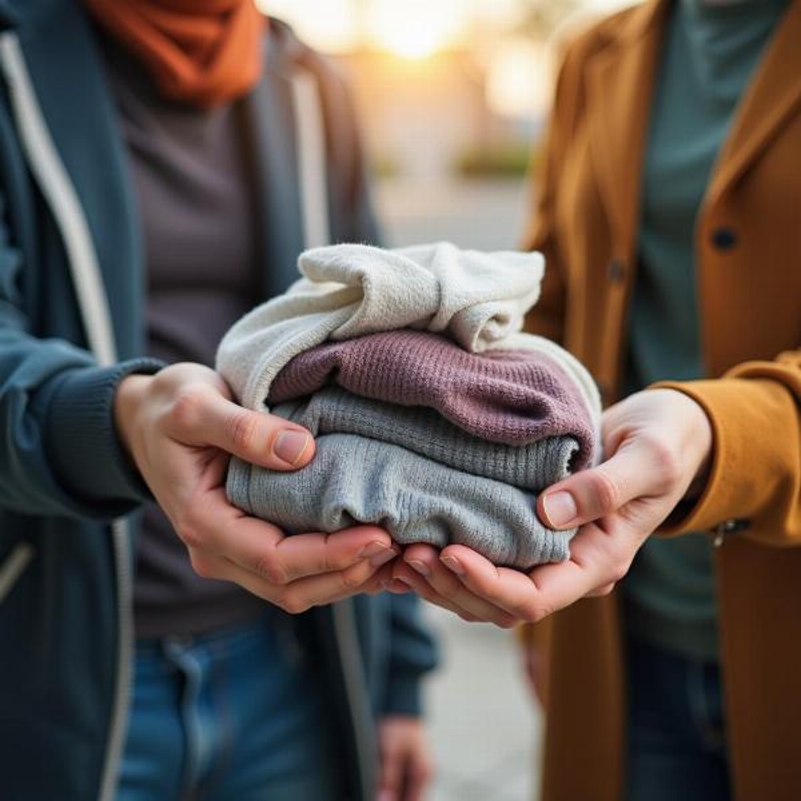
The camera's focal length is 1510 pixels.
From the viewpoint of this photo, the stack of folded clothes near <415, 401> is 82.5 centimetres away.
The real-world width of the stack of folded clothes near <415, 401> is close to 21.2 centimetres.
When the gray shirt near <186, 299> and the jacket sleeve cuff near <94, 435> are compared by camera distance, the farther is the gray shirt.
